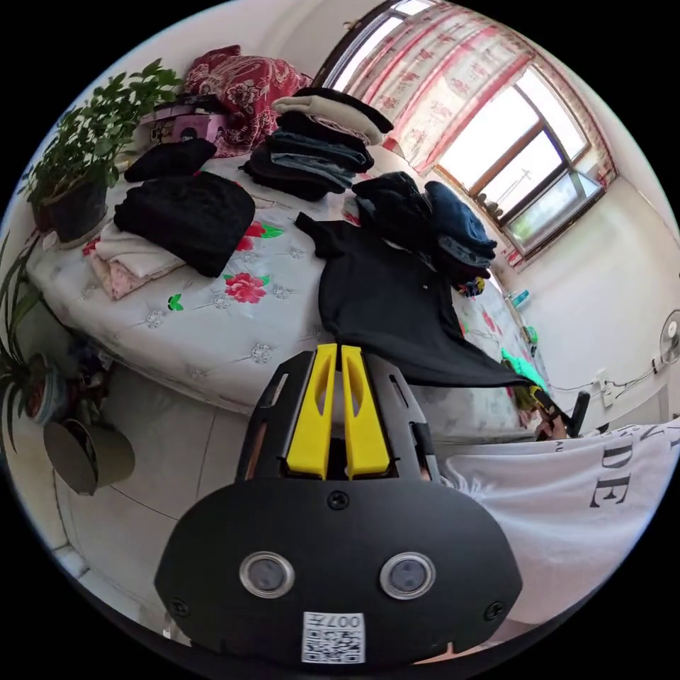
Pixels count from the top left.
(1) What depth would a depth sensor at the camera report for the black short-sleeve shirt seen at (382, 297)? Report lengths in inches. A rough figure will do. Number only.
Solution: 23
(2) What's the as-the-crow-flies distance from the surface at (498, 336) to the flowered bed seen at (212, 333)? Report lengths in inches. A rough figure will do. Number only.
Solution: 58
